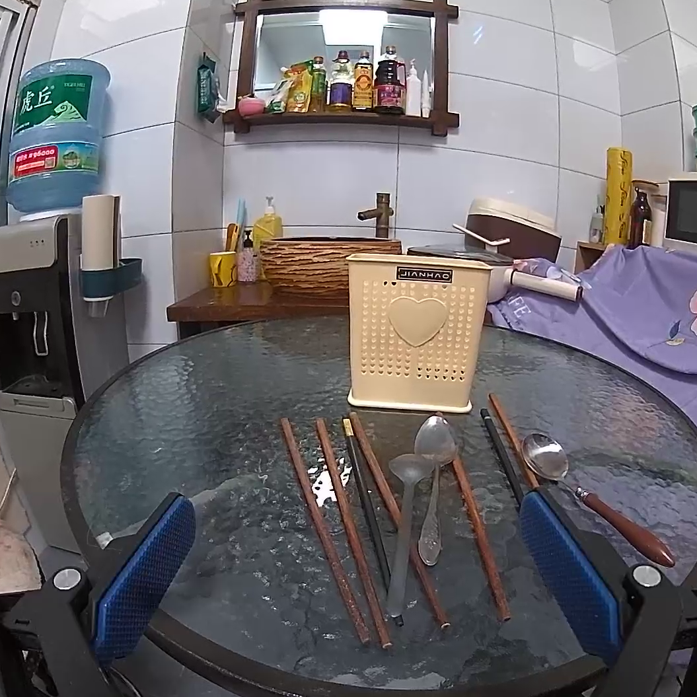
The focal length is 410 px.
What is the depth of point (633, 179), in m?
1.079
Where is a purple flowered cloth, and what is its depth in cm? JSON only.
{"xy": [680, 302], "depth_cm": 75.3}
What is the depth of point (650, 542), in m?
0.206
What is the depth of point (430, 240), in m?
1.314
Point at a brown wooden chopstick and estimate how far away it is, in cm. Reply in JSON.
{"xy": [456, 464], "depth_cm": 32.4}
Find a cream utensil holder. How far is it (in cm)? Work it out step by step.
Position in the image: (416, 312)
Edge pixels: (349, 328), (480, 337)
Size in the image = √((480 - 349)² + (337 - 328)²) = 131 px
True size ≈ 13.1 cm
Distance = focal length × true size / size in the image = 410 × 13.1 / 131 = 41.0 cm
